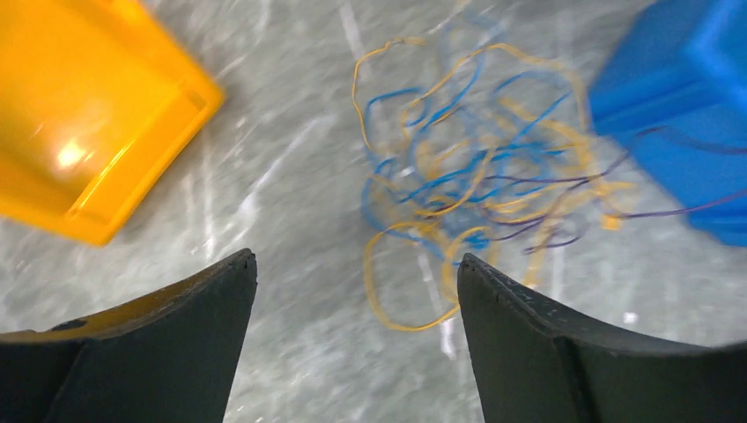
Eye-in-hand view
the orange bin at (110, 99) left-right relation to gripper:
left
the orange bin at (110, 99) distance from viewpoint (mm):
251
the blue bin at (670, 84) distance (gripper tips) (mm):
257
